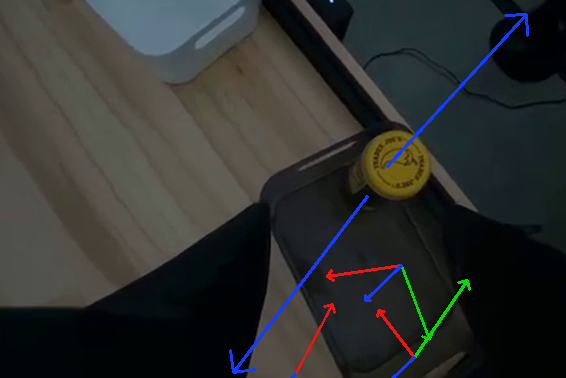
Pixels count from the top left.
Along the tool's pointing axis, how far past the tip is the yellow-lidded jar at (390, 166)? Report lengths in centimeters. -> 18.0 cm
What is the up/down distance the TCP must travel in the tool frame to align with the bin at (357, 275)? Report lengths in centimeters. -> down: 19.0 cm
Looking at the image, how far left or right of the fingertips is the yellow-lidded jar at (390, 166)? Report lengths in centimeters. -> right: 3.8 cm
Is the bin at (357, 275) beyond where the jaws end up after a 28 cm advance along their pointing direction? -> no
